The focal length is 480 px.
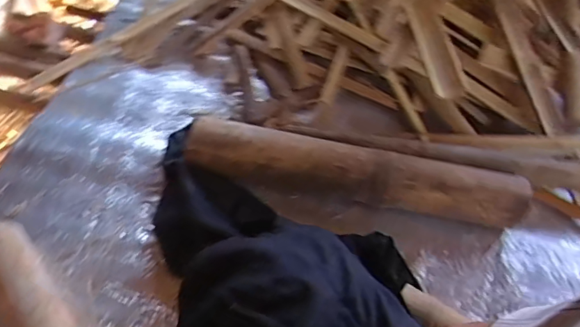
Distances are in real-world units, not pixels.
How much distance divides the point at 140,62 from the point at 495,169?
68.8cm

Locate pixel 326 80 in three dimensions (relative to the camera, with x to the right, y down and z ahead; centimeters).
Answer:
(7.1, -16.3, 93.8)

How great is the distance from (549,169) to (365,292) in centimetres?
41.8

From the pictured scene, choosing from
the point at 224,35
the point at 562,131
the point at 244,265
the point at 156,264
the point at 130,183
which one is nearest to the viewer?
the point at 244,265

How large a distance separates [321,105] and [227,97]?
0.181 m

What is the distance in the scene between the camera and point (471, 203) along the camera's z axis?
28.37 inches

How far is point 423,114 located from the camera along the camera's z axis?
88.1 cm

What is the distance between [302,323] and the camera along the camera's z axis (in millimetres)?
522

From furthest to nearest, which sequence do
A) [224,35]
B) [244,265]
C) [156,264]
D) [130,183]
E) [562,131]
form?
[224,35], [562,131], [130,183], [156,264], [244,265]

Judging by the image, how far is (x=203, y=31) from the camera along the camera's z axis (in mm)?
1020

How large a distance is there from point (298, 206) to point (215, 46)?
1.422 feet

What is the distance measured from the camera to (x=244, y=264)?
1.877 feet

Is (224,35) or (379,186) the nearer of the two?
(379,186)

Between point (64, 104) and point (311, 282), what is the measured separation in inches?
23.19

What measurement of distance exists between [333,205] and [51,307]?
16.56 inches

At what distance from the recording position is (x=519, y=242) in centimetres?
74.3

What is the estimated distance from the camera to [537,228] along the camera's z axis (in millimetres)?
793

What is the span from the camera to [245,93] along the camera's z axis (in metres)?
0.922

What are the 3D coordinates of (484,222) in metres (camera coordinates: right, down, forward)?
(0.300, 0.092, 0.740)

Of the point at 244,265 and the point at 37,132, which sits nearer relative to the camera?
the point at 244,265

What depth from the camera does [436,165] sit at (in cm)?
75.0

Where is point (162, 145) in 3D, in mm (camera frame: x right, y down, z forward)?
(-221, -31, 830)
